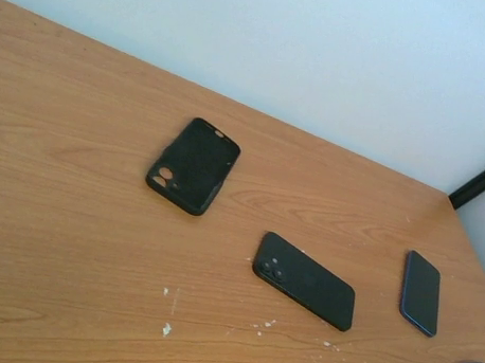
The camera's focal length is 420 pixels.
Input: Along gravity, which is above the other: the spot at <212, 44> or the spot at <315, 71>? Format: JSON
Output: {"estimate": "spot at <315, 71>"}
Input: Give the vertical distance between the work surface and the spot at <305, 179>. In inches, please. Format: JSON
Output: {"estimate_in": 0.0}
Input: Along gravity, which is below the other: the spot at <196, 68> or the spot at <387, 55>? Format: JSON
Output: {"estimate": "spot at <196, 68>"}
